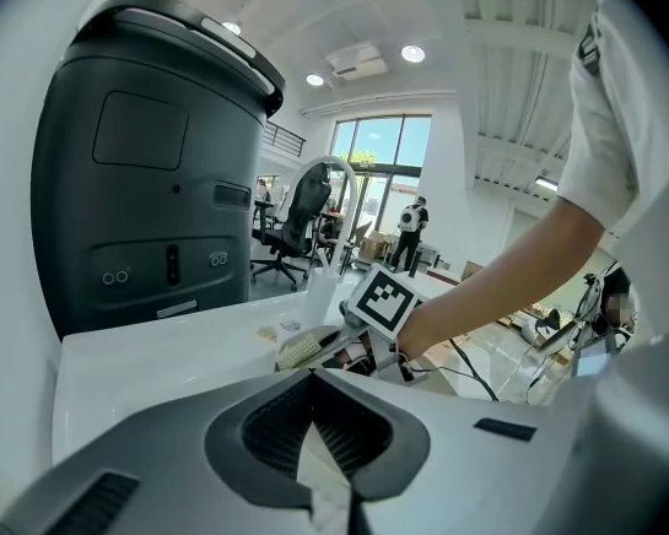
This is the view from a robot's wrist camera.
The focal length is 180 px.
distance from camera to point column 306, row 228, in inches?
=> Maybe 62.2 in.
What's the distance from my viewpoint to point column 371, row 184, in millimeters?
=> Close to 5297 mm.
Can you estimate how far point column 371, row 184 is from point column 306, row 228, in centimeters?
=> Approximately 449.7 cm.
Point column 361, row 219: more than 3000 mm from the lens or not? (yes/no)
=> yes
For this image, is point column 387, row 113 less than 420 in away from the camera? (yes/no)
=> yes
